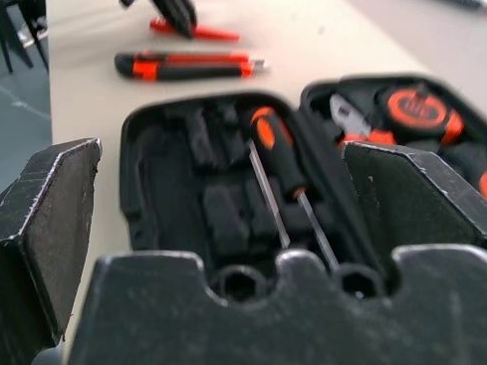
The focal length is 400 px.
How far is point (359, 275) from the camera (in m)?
0.052
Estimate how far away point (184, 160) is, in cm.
30.6
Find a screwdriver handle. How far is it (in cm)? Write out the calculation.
Position in the image: (271, 134)
Endpoints: (265, 159), (293, 145)
Size in the image = √((293 - 265)² + (159 - 145)²) = 31 px
True size ≈ 2.3 cm
Depth = focal length · true size / size in the image = 400 · 2.3 / 31 = 29.7 cm
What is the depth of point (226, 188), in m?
0.269
